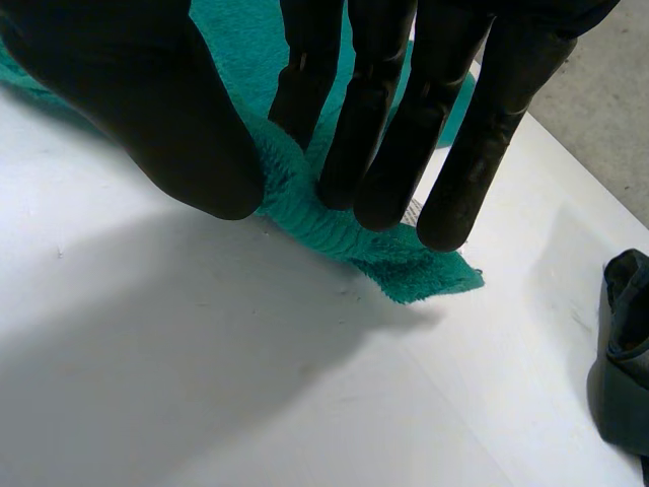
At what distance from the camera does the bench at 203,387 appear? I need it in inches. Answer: 4.9
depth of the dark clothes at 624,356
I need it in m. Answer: 0.233
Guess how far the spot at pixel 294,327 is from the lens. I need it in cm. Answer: 15.3
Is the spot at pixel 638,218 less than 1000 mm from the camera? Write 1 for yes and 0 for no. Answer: 1
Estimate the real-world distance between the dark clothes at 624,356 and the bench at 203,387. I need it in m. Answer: 0.242
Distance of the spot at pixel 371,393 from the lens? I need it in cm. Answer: 15.3
